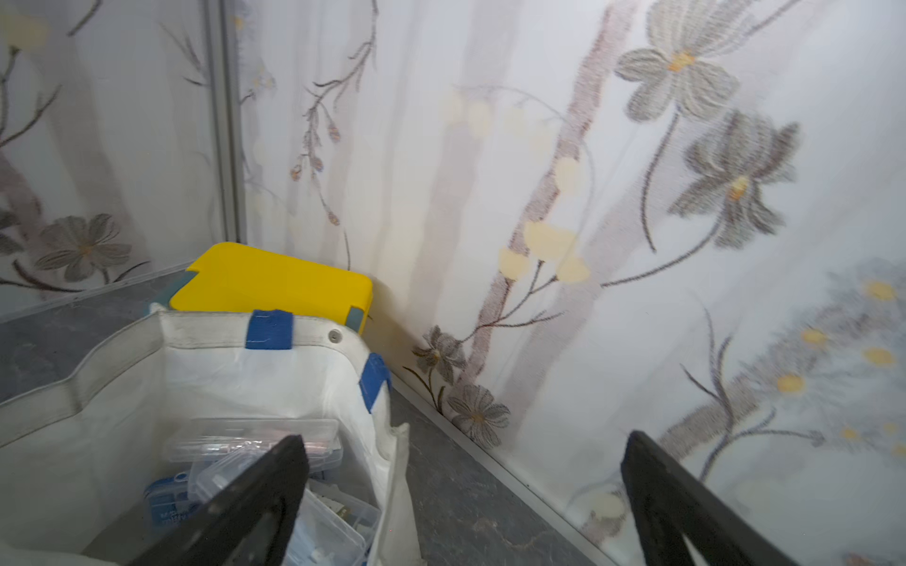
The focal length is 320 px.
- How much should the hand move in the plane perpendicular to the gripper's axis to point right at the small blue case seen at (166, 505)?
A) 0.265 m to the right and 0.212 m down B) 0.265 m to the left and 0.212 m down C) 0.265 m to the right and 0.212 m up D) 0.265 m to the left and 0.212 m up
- B)
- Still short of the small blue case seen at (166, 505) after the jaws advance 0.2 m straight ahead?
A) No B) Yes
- A)
